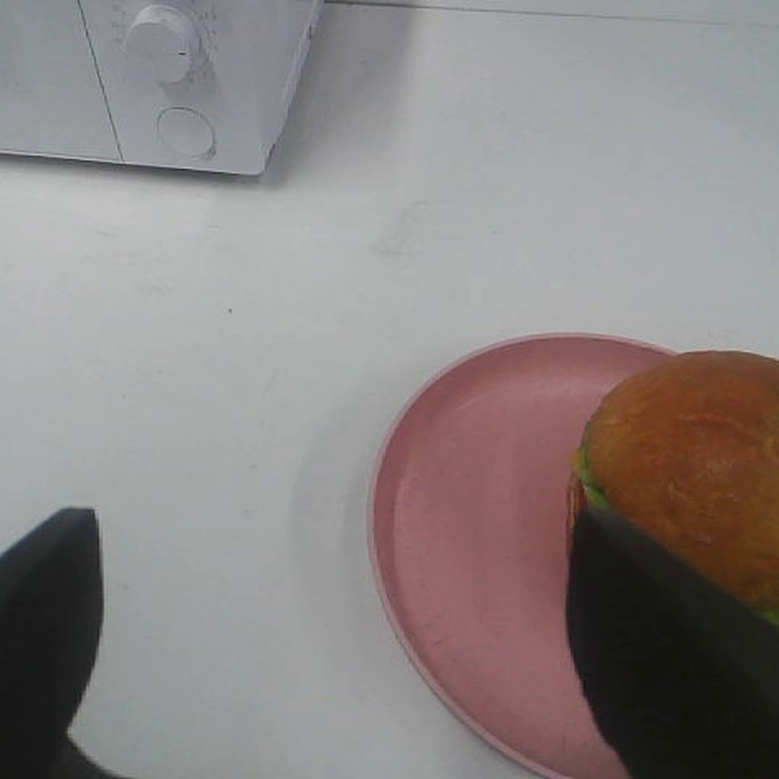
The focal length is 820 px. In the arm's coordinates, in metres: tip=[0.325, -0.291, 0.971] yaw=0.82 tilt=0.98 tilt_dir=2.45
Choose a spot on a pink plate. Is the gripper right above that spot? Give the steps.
Pink plate: pixel (470, 531)
Spot straight below the gripper: below the picture
Gap right in the picture ~ 0.044 m
Gap up in the picture ~ 0.098 m
Picture right, in the arm's axes = (cos(yaw), sin(yaw)) = (cos(0.82), sin(0.82)) = (0.682, 0.731)
Picture up, in the arm's axes = (-sin(yaw), cos(yaw)) = (-0.731, 0.682)
Move = gap right * picture right + gap up * picture up = 0.044 * (0.682, 0.731) + 0.098 * (-0.731, 0.682) = (-0.042, 0.099) m
New position = tip + move = (0.325, -0.291) + (-0.042, 0.099) = (0.283, -0.192) m
Distance to move = sqrt((-0.042)**2 + 0.099**2) = 0.108 m
Lined up (within 0.02 m)? 0.108 >= 0.02, so no
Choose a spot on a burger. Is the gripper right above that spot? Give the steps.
Burger: pixel (726, 475)
Spot straight below the gripper: below the picture
Gap right in the picture ~ 0.120 m
Gap up in the picture ~ 0.078 m
Picture right, in the arm's axes = (cos(yaw), sin(yaw)) = (cos(0.82), sin(0.82)) = (0.682, 0.731)
Picture up, in the arm's axes = (-sin(yaw), cos(yaw)) = (-0.731, 0.682)
Move = gap right * picture right + gap up * picture up = 0.120 * (0.682, 0.731) + 0.078 * (-0.731, 0.682) = (0.025, 0.141) m
New position = tip + move = (0.325, -0.291) + (0.025, 0.141) = (0.350, -0.150) m
Distance to move = sqrt(0.025**2 + 0.141**2) = 0.143 m
Lined up (within 0.02 m)? 0.143 >= 0.02, so no
